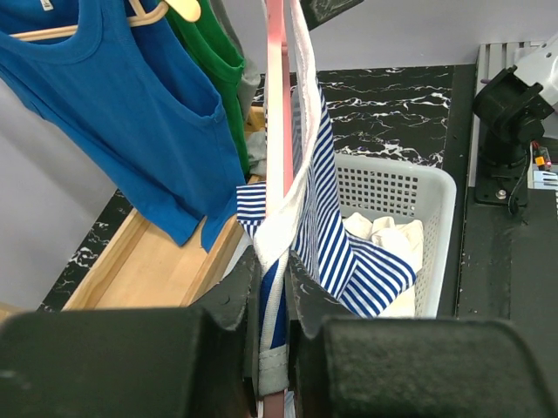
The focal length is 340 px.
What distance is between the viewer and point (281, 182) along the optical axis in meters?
0.127

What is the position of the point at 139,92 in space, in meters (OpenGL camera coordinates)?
(-0.171, 0.146, -0.412)

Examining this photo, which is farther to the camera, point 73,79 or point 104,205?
point 104,205

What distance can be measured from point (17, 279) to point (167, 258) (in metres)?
0.292

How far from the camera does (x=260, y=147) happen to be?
620 mm

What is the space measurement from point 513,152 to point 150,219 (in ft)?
2.030

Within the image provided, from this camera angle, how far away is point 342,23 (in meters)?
0.761

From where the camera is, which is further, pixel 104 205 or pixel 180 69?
pixel 104 205

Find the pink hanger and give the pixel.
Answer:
[277,104]

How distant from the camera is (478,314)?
0.447 metres

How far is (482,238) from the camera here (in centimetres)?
50.1

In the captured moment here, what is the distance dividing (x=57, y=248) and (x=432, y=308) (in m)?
0.718

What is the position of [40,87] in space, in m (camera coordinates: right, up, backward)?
(-0.319, 0.166, -0.447)

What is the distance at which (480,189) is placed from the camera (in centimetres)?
53.5

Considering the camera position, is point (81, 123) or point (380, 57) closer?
point (81, 123)

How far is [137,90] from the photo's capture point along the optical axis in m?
0.411

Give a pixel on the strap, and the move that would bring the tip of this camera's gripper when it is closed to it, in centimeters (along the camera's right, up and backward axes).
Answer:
[277, 219], offset (0.1, 1.7, 2.8)

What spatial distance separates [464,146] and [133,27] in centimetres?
55.0

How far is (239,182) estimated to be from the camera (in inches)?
22.42
